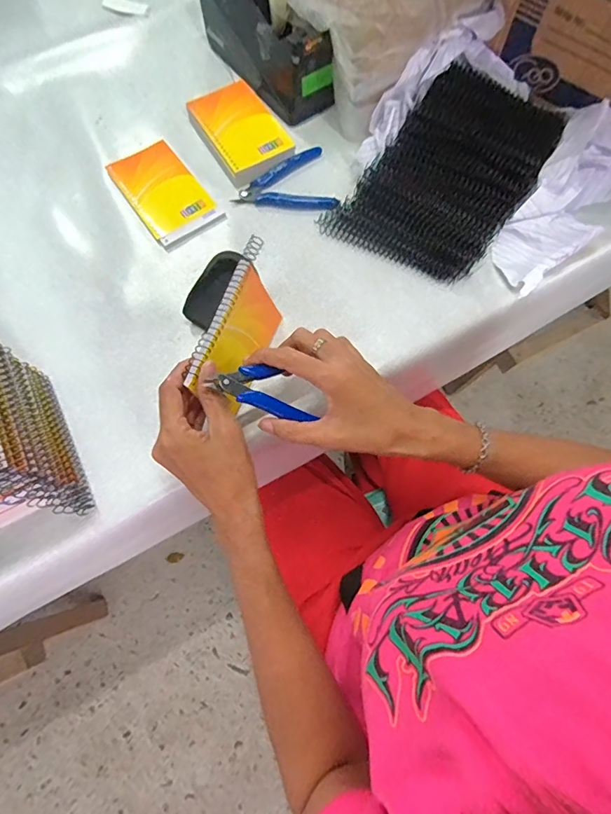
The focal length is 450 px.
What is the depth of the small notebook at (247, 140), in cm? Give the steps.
Edges: (213, 90), (268, 170)
Actual span ~ 11.8 cm
Span in the image = sqrt((268 - 213)**2 + (170 - 90)**2) = 97 px
Distance = focal length * actual span / span in the image = 450 * 11.8 / 97 = 54.7 cm
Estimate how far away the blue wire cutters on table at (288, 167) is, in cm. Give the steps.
Edges: (233, 200), (340, 202)
Actual span ~ 12.8 cm
Span in the image = sqrt((340 - 233)**2 + (202 - 200)**2) = 107 px
Distance = focal length * actual span / span in the image = 450 * 12.8 / 107 = 53.8 cm
